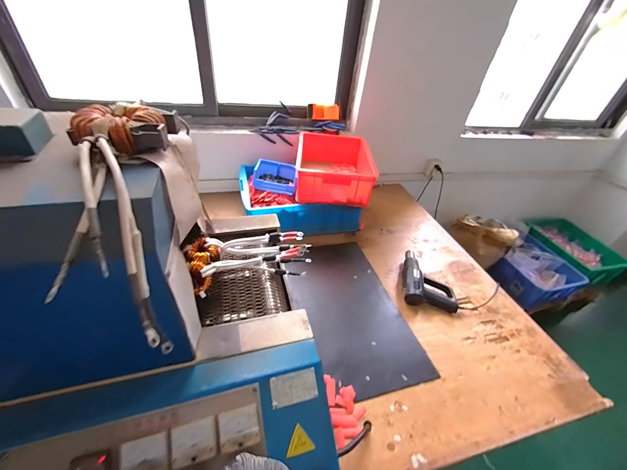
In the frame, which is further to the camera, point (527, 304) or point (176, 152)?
point (527, 304)

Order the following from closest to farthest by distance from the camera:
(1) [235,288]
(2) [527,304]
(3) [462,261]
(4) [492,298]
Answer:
(1) [235,288] < (4) [492,298] < (3) [462,261] < (2) [527,304]

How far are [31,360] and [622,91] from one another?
9.463ft

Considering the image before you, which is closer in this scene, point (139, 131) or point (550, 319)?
point (139, 131)

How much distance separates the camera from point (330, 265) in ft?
3.342

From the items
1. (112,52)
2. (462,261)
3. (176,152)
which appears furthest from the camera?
(112,52)

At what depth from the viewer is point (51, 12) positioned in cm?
110.3

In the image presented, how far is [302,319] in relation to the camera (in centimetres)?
56.4

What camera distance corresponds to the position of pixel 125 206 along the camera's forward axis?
0.987 feet

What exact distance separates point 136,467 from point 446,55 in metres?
1.731

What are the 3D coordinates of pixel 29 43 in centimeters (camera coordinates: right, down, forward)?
(-111.5, -75.5, 104.4)

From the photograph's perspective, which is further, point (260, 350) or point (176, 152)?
point (260, 350)

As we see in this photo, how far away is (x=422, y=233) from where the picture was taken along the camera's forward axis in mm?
1229

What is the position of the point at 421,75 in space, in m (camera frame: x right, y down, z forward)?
(0.548, -0.810, 1.345)

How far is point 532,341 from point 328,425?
0.758 metres

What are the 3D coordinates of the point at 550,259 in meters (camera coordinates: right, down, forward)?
(1.538, 0.162, 1.726)

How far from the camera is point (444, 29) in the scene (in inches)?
47.44

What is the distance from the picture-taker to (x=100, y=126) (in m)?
0.374

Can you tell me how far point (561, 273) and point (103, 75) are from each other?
9.573 feet

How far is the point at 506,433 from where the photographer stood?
641 millimetres

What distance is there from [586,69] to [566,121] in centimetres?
29.2

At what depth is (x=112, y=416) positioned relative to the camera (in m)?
0.411

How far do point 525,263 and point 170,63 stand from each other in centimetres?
257.1
